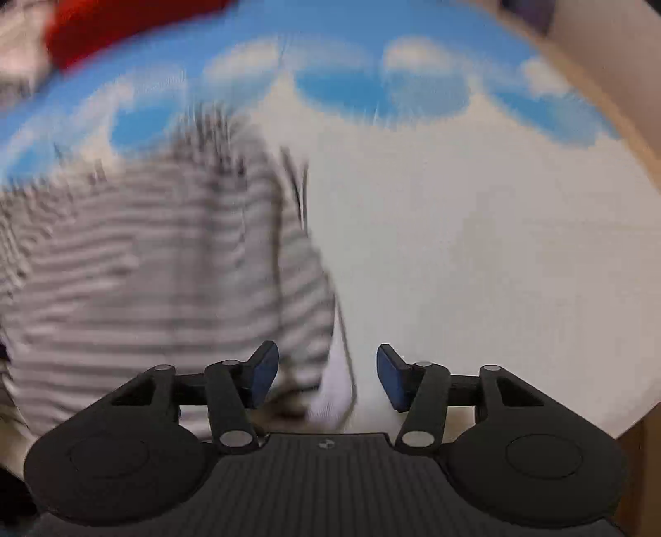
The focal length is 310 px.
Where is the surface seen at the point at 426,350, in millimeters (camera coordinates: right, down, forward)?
(78, 59, 234)

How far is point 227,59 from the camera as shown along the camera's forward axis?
465 millimetres

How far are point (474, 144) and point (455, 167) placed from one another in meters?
0.063

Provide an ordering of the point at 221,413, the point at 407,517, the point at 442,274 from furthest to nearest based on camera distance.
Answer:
the point at 442,274 → the point at 221,413 → the point at 407,517

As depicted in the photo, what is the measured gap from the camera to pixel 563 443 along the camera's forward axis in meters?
0.045

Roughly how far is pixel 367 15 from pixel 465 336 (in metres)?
0.812

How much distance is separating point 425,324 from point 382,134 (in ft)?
0.766

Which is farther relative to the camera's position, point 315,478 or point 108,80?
point 108,80

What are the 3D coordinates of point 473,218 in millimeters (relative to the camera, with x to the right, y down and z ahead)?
(149, -60, 292)

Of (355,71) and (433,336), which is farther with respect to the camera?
(355,71)

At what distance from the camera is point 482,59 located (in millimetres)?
489

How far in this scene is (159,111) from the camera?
391 millimetres

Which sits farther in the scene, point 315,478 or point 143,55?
point 143,55

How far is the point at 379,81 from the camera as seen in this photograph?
412 millimetres

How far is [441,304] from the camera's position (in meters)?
0.251

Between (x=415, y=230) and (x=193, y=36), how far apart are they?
0.768m

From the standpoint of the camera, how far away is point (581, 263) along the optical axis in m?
0.270

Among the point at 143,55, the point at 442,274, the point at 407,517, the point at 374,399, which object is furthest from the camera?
the point at 143,55

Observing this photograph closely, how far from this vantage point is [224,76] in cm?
42.8

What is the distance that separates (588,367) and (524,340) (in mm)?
93

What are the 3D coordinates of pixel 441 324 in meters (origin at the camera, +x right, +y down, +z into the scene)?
(0.094, 0.040, 0.244)

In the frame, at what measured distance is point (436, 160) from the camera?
1.072ft

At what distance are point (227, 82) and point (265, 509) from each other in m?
0.540
